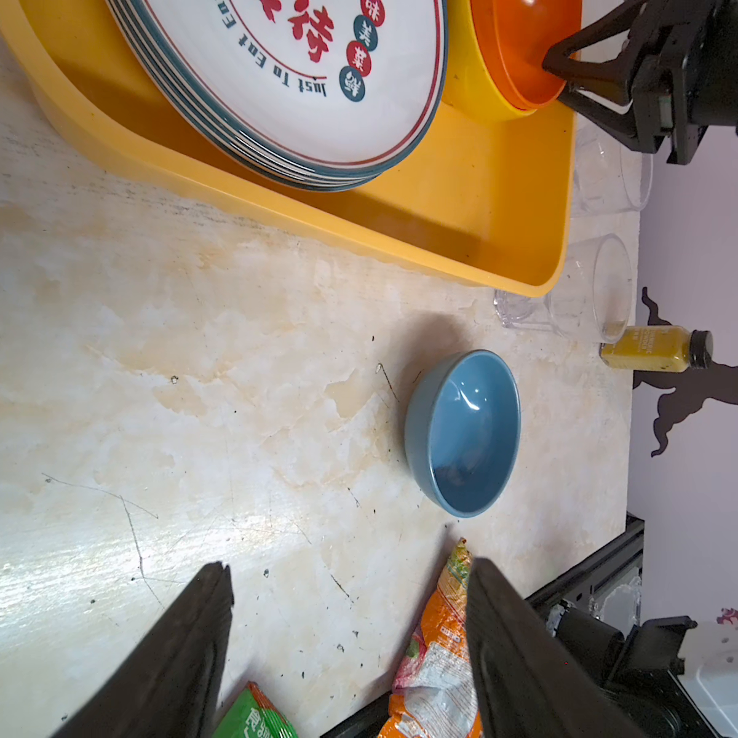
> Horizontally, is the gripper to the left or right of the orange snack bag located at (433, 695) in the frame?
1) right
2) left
2)
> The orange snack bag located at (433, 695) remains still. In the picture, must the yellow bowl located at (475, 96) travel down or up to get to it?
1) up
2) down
2)
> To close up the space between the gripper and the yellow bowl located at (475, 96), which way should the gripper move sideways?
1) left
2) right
2)
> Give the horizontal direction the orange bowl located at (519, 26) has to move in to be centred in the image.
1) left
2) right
1)
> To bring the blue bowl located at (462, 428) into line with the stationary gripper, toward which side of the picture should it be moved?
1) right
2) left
2)
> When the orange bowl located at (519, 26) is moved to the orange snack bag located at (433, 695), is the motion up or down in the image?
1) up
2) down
2)
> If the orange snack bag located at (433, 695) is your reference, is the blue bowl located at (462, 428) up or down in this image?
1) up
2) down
1)
